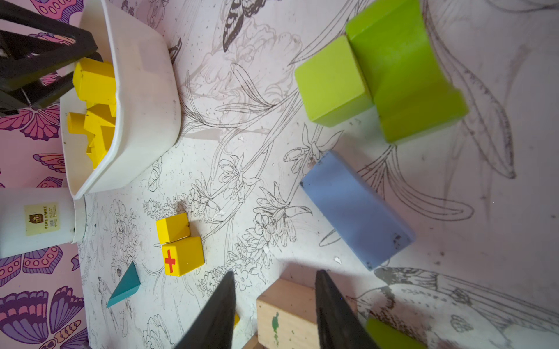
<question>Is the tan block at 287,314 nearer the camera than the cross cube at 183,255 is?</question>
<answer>Yes.</answer>
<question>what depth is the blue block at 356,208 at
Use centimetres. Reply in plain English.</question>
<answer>Looking through the camera, the blue block at 356,208 is about 10.8 centimetres away.</answer>
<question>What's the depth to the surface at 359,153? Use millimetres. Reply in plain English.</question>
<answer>The surface at 359,153 has a depth from the camera of 120 millimetres.</answer>
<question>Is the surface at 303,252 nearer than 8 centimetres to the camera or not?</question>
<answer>No.</answer>
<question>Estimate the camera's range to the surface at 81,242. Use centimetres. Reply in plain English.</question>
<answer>The distance from the camera to the surface at 81,242 is 53.9 centimetres.</answer>
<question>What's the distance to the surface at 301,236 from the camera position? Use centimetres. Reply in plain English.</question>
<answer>The surface at 301,236 sits 14.6 centimetres from the camera.</answer>
